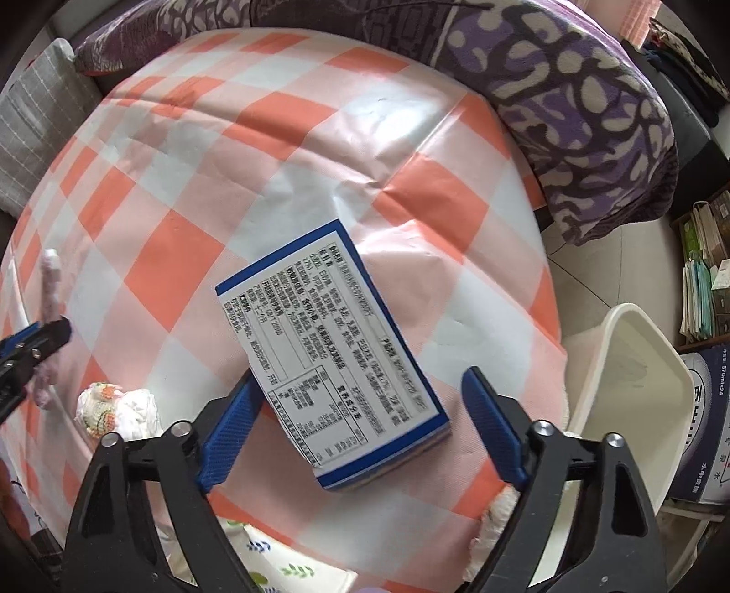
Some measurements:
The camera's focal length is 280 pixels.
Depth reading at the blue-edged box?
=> 9.6 centimetres
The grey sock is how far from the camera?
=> can't see any grey sock
